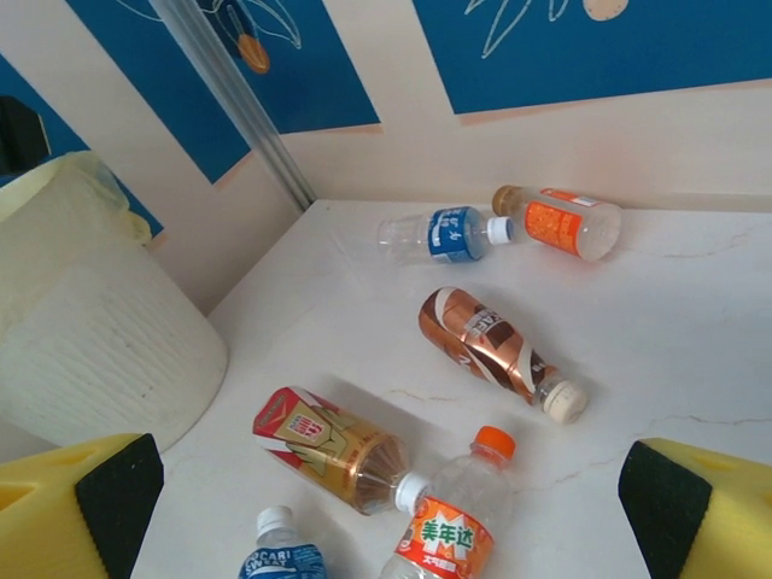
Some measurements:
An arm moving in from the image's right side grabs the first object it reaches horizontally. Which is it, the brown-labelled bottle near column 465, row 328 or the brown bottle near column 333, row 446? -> the brown-labelled bottle
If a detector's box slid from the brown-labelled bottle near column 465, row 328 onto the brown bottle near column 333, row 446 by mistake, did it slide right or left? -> left
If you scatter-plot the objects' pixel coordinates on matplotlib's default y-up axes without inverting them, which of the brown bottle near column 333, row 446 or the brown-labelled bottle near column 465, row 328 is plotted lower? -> the brown-labelled bottle
